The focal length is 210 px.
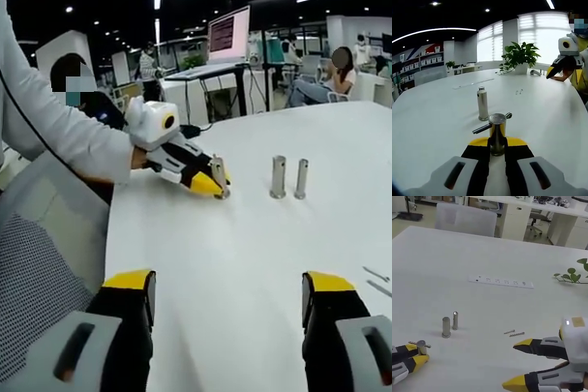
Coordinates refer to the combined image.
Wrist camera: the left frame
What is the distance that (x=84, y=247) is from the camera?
0.922 feet

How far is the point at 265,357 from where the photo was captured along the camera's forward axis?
5.18 inches

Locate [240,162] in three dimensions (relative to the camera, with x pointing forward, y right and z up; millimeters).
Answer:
(403, 90, 69)

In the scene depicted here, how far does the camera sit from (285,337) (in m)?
0.14

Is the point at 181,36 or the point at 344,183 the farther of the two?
the point at 181,36

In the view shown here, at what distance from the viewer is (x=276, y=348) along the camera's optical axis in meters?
0.14

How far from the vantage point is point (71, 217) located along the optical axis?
0.938ft

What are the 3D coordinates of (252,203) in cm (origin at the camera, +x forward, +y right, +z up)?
(29.8, 8.4, -1.2)

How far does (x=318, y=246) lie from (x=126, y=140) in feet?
1.09

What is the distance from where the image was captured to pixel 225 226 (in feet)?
0.90

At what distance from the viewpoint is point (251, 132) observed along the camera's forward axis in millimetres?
514

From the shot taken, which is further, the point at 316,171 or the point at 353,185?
the point at 316,171

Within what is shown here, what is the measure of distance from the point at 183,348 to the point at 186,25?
609.5 cm

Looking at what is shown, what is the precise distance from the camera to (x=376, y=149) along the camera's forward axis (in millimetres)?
341

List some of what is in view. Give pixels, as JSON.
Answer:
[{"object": "cotter pins", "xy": [388, 292]}]

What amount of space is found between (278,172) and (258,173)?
0.282ft

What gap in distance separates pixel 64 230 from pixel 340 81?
2.46m

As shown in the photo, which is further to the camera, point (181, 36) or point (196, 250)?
point (181, 36)
